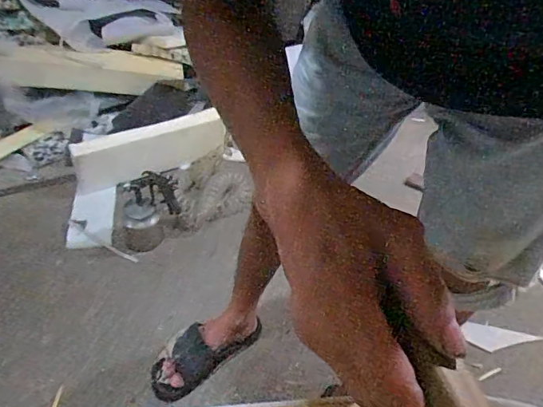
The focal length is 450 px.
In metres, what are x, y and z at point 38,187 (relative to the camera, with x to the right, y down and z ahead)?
(-0.772, -0.051, 1.463)

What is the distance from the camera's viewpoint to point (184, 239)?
127.0 cm

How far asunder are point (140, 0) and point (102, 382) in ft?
5.01

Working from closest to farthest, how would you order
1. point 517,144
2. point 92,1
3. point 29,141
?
point 517,144
point 29,141
point 92,1

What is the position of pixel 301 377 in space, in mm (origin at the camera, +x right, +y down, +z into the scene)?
(63, 367, 945)

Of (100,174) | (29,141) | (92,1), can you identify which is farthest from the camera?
(92,1)

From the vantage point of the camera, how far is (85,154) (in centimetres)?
140.0

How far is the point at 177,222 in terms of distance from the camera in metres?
1.27

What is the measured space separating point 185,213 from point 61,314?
0.42 metres

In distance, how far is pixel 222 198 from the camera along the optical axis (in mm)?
1379

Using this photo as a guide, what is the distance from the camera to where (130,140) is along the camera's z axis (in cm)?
148.2

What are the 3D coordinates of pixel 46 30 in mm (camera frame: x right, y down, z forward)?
(-849, -652, 1667)

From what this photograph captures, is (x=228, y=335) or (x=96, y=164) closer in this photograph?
(x=228, y=335)

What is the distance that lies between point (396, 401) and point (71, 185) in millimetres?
1587

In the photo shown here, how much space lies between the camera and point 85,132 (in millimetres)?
1653

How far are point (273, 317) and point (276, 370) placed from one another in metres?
0.12

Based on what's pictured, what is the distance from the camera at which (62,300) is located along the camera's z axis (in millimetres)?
1077

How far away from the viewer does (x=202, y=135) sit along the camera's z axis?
162.3cm

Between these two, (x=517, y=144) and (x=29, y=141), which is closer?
(x=517, y=144)

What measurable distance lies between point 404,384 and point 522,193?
34.5 centimetres

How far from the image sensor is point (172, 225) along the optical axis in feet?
4.14

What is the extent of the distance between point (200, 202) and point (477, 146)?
3.203 ft

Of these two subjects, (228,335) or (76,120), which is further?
(76,120)
